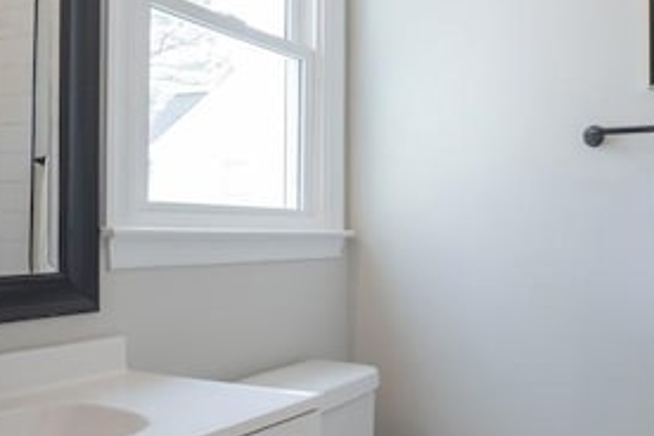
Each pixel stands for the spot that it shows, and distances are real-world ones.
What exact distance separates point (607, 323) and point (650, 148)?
17.0 inches

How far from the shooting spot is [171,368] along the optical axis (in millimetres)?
1491

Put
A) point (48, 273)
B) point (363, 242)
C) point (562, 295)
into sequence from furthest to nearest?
point (363, 242) → point (562, 295) → point (48, 273)

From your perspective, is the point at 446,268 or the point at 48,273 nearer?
the point at 48,273

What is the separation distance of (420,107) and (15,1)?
944mm

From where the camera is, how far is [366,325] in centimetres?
192

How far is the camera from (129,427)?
1066mm

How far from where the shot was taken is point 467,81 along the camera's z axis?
1741 mm

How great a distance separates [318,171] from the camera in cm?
189

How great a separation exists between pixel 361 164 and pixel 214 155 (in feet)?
1.45

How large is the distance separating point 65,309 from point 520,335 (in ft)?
3.29

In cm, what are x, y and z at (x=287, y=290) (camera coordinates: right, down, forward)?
(-8, 18, 177)

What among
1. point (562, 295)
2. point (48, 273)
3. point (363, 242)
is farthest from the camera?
point (363, 242)

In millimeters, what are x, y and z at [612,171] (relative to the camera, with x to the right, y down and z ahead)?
(687, -112, 1501)

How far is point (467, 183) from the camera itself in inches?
68.3

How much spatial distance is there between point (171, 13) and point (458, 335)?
1.03 metres

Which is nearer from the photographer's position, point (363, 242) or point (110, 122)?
point (110, 122)

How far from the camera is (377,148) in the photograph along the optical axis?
1.91m

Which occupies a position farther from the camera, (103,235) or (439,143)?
(439,143)

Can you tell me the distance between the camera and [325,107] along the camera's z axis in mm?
1908

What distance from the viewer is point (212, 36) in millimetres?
1689

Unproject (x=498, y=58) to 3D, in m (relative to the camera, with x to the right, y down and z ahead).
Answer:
(0.45, -0.42, 1.69)

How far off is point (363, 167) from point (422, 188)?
206 mm
